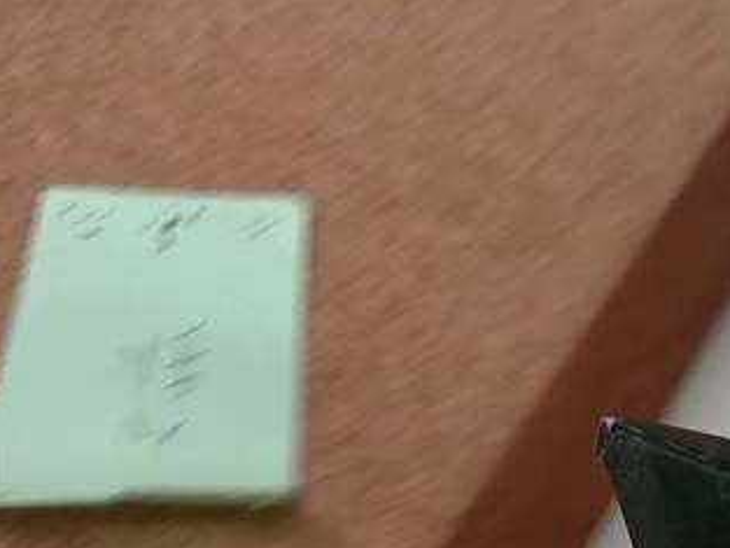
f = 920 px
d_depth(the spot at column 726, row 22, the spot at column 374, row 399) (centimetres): 8
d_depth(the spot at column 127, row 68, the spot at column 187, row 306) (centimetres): 4
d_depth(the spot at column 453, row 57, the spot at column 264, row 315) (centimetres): 5
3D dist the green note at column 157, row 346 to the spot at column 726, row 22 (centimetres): 16
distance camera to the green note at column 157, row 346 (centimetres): 15
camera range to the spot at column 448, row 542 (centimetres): 14
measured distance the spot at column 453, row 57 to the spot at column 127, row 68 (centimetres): 7
